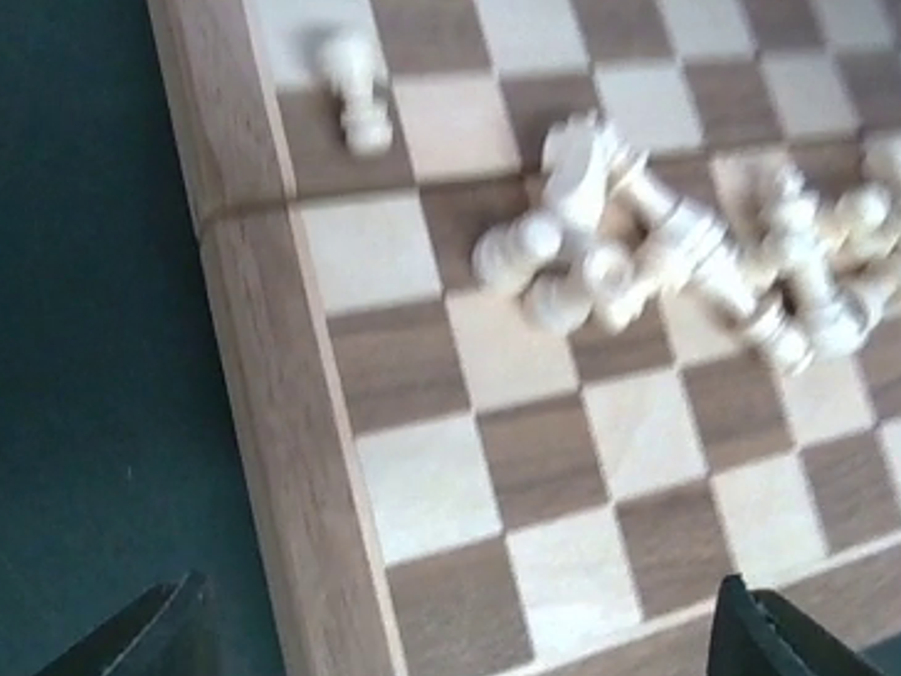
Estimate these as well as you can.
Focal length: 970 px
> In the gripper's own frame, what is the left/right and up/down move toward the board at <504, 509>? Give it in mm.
The gripper should go 8 mm right and 73 mm down.
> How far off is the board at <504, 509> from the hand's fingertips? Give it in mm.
Estimated at 137 mm.
